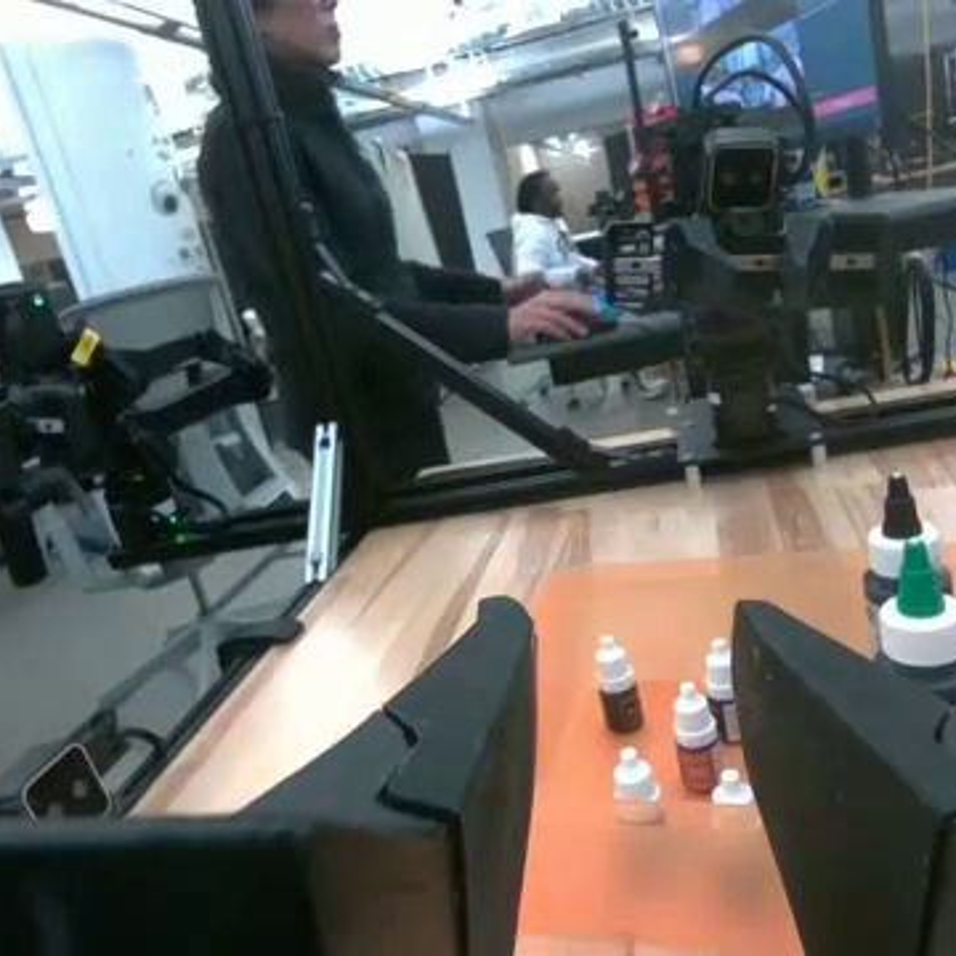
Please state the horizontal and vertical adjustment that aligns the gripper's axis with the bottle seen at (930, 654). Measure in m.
0.113 m to the right, then 0.096 m down

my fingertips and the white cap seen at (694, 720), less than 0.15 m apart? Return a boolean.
False

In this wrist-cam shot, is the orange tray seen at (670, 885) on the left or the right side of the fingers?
Right

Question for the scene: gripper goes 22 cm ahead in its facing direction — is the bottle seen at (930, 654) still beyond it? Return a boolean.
False

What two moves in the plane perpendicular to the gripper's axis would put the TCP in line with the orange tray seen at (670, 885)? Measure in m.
0.034 m to the right, then 0.200 m down

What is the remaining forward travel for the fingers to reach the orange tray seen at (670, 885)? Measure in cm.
Approximately 15.4 cm

